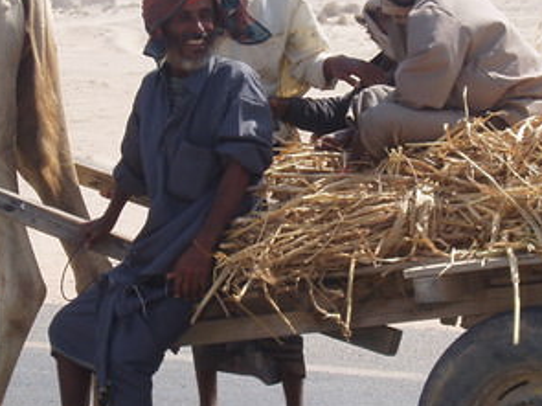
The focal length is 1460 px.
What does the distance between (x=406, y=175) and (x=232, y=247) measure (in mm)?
603

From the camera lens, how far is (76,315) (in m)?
4.88

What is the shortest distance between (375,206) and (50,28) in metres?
2.27

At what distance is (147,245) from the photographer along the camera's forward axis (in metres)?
4.78

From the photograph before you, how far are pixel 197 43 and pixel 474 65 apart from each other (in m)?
0.91

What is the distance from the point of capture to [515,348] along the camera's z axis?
4241 millimetres

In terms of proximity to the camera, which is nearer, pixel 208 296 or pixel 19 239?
pixel 208 296

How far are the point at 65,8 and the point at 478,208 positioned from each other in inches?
2127

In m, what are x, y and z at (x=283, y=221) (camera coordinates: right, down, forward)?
(0.04, 0.06, 4.55)

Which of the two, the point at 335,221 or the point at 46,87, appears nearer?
the point at 335,221

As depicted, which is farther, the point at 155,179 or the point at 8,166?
the point at 8,166

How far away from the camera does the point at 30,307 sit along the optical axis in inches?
228

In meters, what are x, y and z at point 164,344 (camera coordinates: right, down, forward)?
(-0.35, 0.46, 4.73)

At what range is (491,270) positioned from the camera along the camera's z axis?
427 centimetres

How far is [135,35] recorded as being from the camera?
3242cm

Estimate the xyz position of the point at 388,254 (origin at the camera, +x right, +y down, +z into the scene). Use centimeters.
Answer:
(35, 15, 435)

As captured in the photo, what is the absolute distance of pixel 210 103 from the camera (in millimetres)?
4780

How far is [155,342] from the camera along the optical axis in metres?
4.68

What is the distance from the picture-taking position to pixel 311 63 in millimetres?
6111

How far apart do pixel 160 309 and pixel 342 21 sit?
30.1 metres

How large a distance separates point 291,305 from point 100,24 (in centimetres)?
3247
